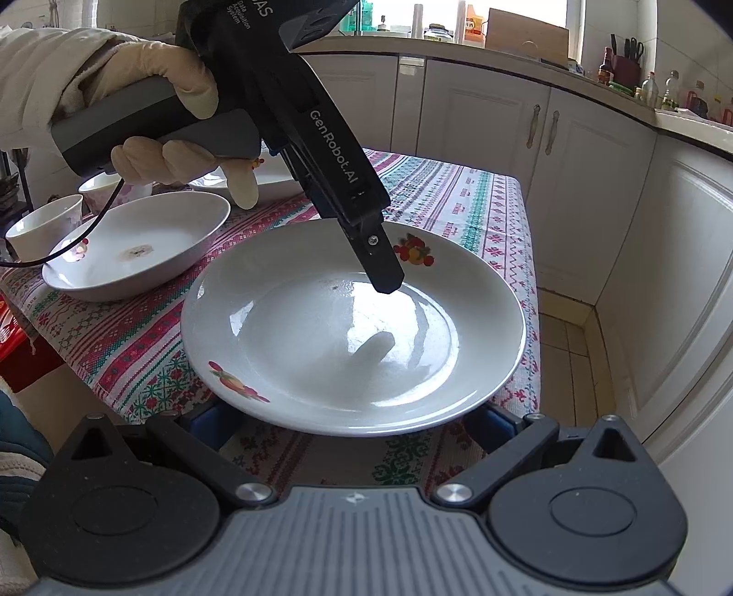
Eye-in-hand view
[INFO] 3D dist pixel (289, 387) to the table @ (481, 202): 383 mm
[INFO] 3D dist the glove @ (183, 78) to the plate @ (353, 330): 154 mm
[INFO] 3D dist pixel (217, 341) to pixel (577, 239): 1147 mm
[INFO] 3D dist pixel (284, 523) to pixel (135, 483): 31 mm
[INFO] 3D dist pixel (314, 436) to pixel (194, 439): 90 mm
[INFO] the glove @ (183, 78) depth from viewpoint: 114 mm
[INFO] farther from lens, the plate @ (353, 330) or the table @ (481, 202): the table
